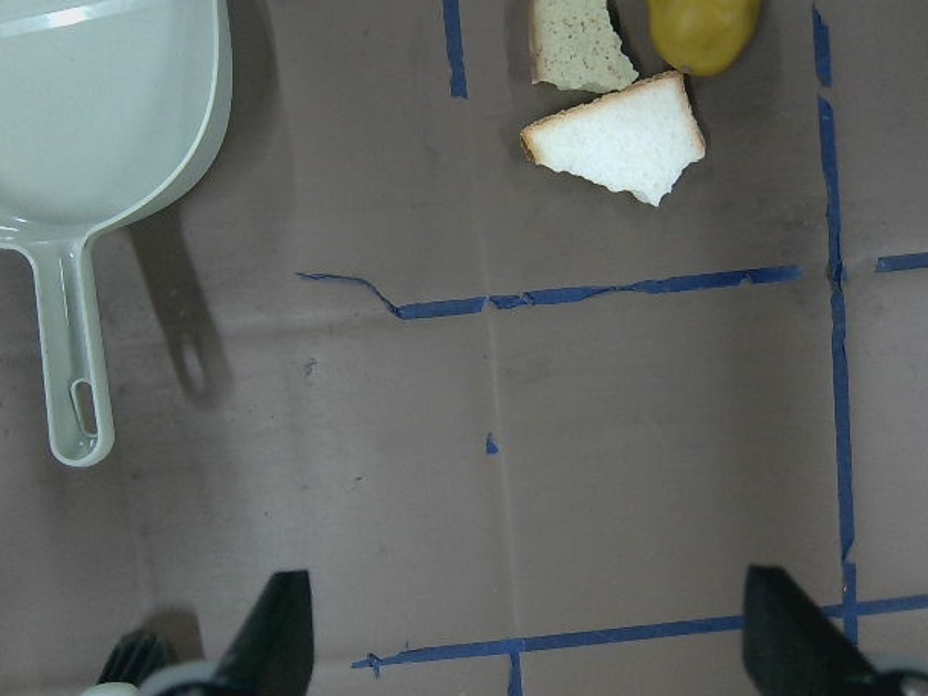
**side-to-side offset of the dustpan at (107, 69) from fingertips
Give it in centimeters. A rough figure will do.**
left 25 cm

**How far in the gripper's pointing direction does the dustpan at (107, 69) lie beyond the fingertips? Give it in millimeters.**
about 314 mm

